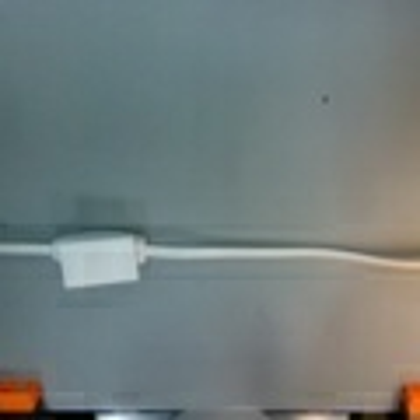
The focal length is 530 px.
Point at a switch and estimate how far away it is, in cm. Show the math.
Position in the image: (96, 257)
Edge pixels: (61, 262), (145, 253)
Apparent span = √((145 - 61)² + (262 - 253)²) = 84 px
True span ≈ 5.0 cm
Distance = focal length × true span / apparent span = 530 × 5.0 / 84 = 31.5 cm
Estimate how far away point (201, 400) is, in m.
0.39
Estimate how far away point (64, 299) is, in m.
0.36
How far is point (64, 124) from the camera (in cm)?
32.1
